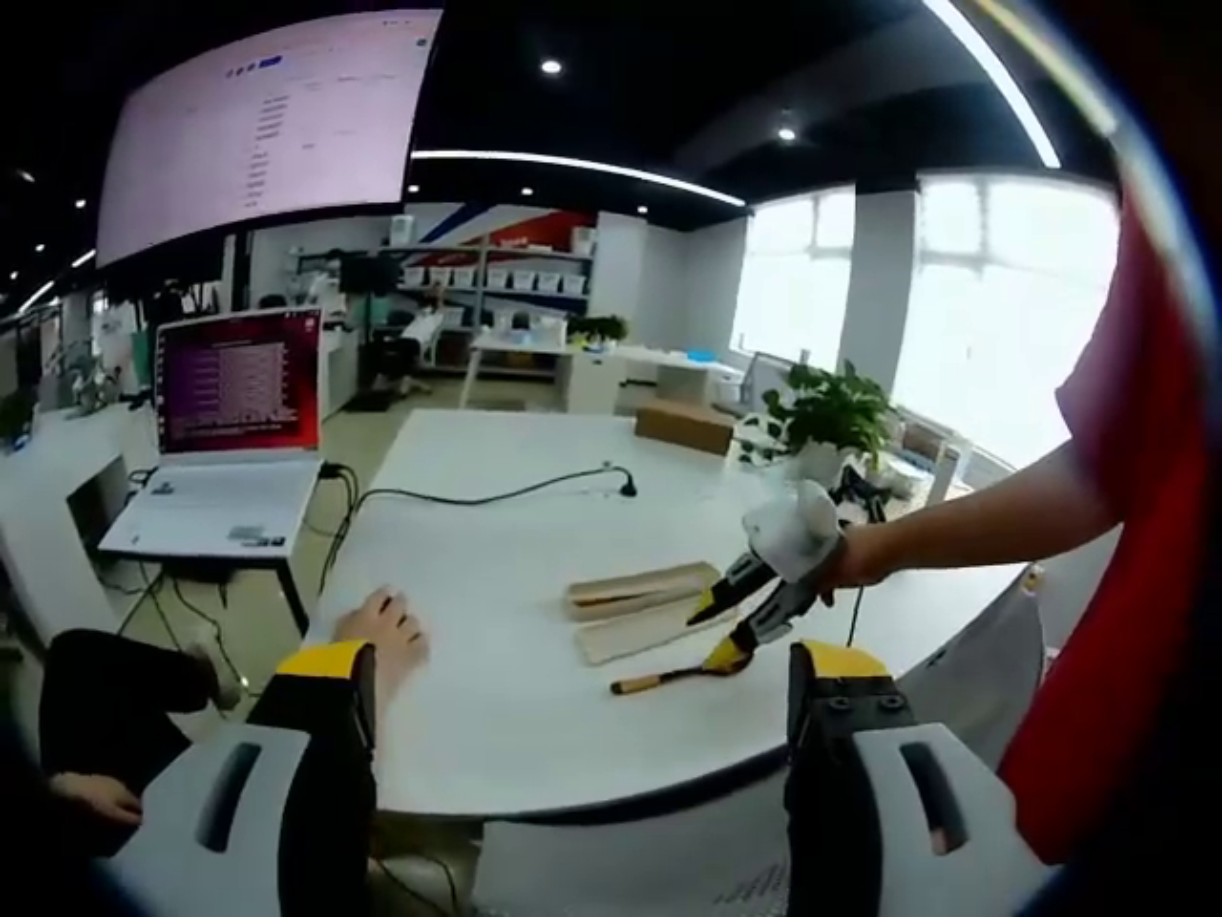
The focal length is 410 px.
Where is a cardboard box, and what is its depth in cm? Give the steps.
Pixel: (669, 421)
Opposite edges: (639, 413), (732, 435)
Span in pixels = √((732 − 639)² + (435 − 413)²) = 96 px
Physical span ≈ 29.1 cm
Depth = focal length × physical span / span in pixels = 410 × 29.1 / 96 = 124.3 cm
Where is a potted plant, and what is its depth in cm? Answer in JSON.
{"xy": [829, 419], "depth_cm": 102.0}
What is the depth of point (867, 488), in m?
0.984
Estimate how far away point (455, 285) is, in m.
5.134
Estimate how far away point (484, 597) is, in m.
0.504
